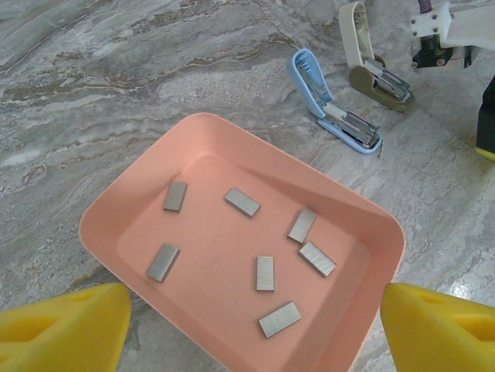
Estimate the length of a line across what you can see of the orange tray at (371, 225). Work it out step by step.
Physical size ≈ 18.4 cm
Opposite edges: (116, 179), (370, 326)
Size in pixels = √((370 - 116)² + (326 - 179)²) = 293 px
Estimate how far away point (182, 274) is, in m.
0.219
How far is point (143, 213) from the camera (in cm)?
24.1
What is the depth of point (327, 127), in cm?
28.1
